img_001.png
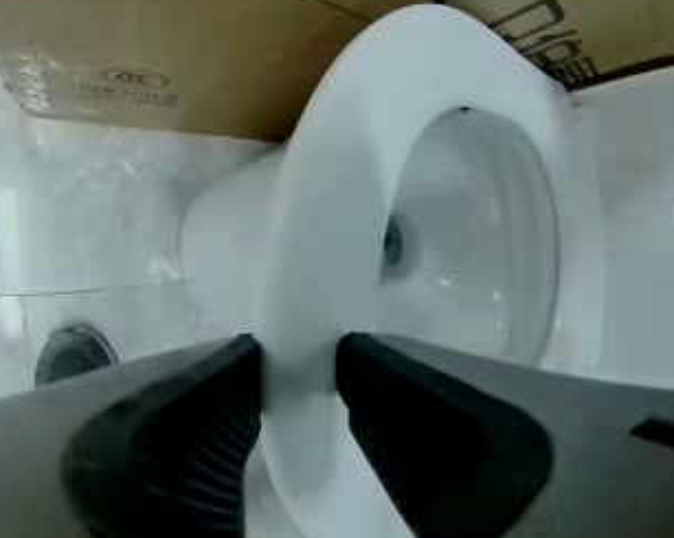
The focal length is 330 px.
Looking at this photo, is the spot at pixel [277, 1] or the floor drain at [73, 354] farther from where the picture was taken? the floor drain at [73, 354]
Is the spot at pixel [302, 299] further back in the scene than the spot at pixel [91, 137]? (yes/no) no
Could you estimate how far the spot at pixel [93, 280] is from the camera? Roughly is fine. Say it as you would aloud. fifteen inches
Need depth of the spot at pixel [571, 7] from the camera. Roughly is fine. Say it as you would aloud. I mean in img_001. seven inches
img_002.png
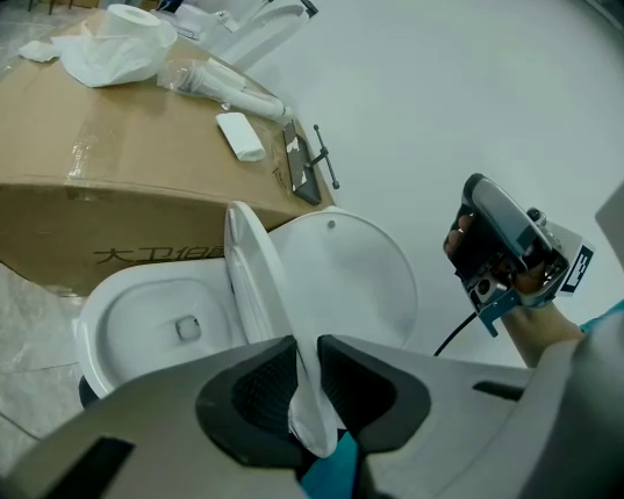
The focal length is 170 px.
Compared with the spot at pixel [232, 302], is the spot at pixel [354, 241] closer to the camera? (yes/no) yes
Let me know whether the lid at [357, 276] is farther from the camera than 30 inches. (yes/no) no
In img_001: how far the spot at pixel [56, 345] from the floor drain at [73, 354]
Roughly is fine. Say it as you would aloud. one inch
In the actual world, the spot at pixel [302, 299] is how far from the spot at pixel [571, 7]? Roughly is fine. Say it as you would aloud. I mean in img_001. eleven inches
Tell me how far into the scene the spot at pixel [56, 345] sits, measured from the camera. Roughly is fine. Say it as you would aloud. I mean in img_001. thirteen inches
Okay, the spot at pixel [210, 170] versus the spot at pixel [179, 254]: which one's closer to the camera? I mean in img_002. the spot at pixel [210, 170]
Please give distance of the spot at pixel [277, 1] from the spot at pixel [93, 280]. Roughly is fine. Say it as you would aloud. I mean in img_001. sixteen inches
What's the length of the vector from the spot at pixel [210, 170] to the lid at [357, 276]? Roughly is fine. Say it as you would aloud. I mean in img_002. twelve inches
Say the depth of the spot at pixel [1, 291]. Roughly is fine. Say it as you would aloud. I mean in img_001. twelve inches
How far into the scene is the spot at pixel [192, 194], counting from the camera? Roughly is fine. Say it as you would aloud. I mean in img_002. eight inches
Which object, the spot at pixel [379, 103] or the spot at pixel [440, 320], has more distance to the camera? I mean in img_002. the spot at pixel [379, 103]
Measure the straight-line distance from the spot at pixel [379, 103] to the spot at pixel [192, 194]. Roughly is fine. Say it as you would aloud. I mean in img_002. twenty-five inches
